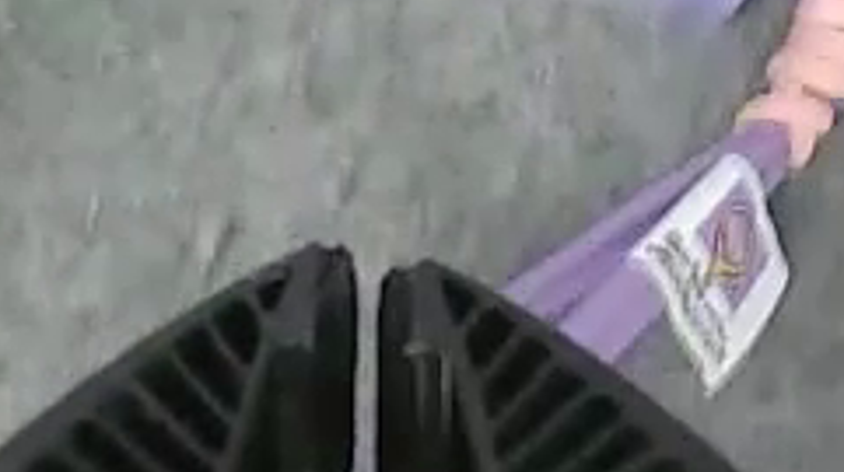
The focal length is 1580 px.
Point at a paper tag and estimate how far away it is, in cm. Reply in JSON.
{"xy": [712, 253], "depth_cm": 29.0}
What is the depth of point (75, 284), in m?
0.275
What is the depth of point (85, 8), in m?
0.282
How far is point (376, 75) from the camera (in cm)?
28.7
